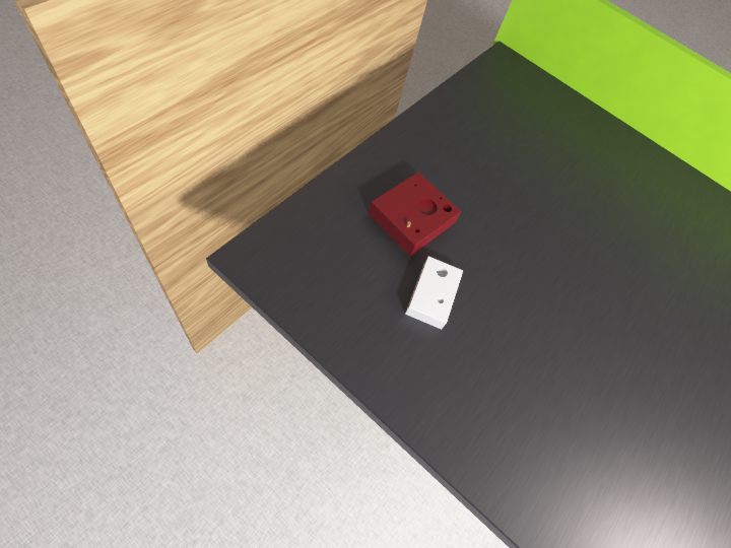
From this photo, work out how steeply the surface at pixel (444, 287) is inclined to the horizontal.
0 deg
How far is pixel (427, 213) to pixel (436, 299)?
15.8 cm
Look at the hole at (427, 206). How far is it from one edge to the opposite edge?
3.4 cm
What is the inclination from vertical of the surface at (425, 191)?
90 deg
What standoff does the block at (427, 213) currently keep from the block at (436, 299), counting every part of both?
2.4 cm
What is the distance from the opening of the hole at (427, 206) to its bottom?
0.7 cm
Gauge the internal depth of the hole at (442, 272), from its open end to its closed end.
1.1 cm
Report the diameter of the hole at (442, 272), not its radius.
1.8 cm
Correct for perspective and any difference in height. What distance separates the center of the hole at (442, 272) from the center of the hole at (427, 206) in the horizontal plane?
12.0 cm
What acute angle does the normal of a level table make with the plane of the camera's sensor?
60 deg
